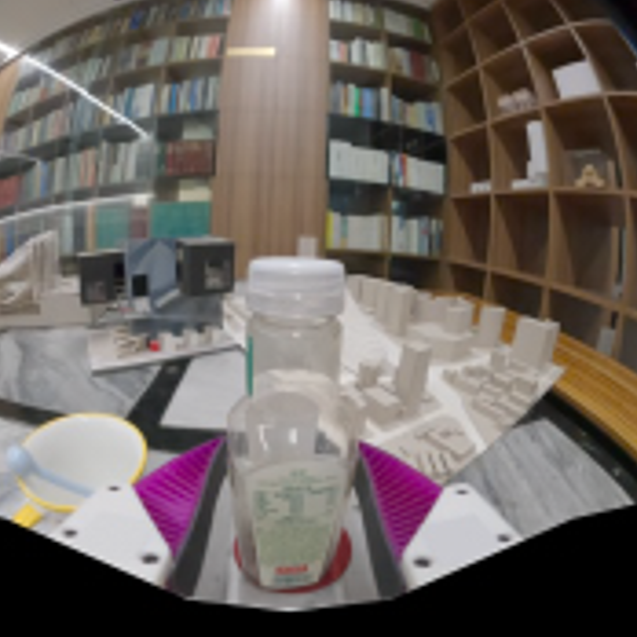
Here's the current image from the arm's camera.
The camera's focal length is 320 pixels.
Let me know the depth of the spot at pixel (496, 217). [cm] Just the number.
174.2
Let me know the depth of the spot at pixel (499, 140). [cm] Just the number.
160.1
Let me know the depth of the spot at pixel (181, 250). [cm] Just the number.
52.2
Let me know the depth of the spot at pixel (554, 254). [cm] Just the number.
127.5
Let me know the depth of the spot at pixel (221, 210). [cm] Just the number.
195.1
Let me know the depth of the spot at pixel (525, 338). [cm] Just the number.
57.3
